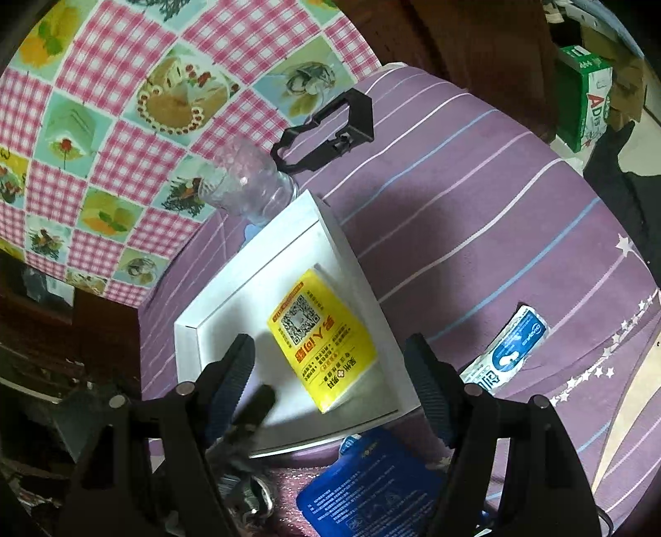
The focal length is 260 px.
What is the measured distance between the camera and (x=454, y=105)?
0.659 ft

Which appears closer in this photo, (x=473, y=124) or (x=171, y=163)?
(x=473, y=124)

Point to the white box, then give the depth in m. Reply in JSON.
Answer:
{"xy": [331, 231], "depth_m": 0.205}

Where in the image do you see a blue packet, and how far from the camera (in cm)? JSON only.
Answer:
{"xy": [373, 485], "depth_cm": 12.7}

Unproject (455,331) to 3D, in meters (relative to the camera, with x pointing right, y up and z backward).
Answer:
(0.083, -0.042, -0.152)

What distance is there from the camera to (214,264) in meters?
0.37

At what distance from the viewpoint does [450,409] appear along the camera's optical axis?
6.4 cm

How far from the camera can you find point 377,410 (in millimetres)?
162

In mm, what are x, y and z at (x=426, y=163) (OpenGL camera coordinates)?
(86, 94, -204)

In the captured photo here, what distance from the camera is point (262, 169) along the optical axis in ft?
0.80

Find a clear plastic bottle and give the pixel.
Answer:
(248,181)

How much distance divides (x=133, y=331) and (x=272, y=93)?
32.24 inches

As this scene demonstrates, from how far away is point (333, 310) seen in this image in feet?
0.62

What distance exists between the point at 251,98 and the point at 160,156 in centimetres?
15.5

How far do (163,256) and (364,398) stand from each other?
50.3 cm

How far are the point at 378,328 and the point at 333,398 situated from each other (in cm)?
5.9

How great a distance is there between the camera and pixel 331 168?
27.7 centimetres

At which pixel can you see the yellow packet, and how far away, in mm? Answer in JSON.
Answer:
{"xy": [323, 339], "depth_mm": 182}

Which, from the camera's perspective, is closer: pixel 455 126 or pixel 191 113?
pixel 455 126

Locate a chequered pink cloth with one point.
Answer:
(103, 102)

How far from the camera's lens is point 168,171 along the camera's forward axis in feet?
1.03

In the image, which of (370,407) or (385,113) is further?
(385,113)
